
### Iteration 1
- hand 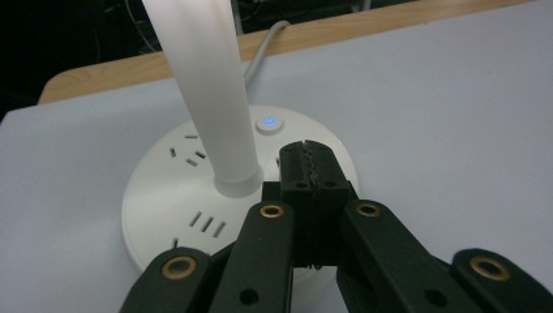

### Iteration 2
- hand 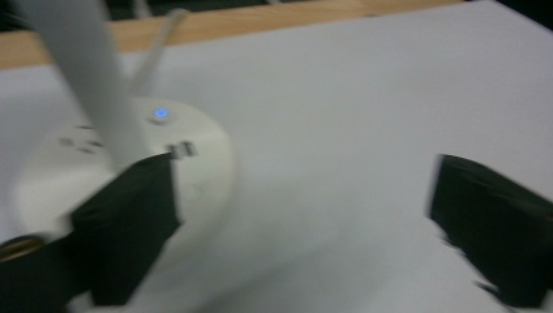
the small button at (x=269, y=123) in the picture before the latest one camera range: 16.2 centimetres
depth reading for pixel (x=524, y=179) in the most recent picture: 24.2 centimetres
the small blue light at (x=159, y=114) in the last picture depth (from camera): 18.7 centimetres
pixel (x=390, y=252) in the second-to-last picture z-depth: 5.9 centimetres
